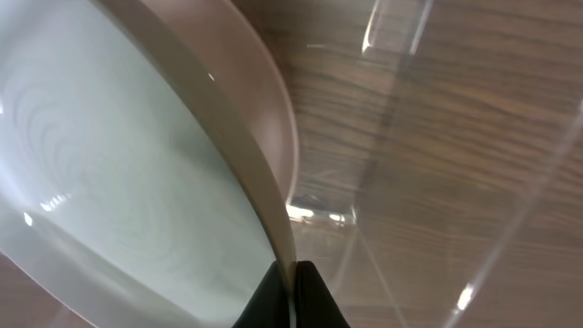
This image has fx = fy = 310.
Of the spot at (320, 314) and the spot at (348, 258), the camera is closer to the spot at (320, 314).
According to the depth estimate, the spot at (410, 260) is 8.6 inches from the camera.
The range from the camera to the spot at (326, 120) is 6.8 inches.
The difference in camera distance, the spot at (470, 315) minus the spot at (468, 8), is 3.8 inches.
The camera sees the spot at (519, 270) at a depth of 8.8 inches.
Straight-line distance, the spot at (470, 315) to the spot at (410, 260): 3.2 inches.
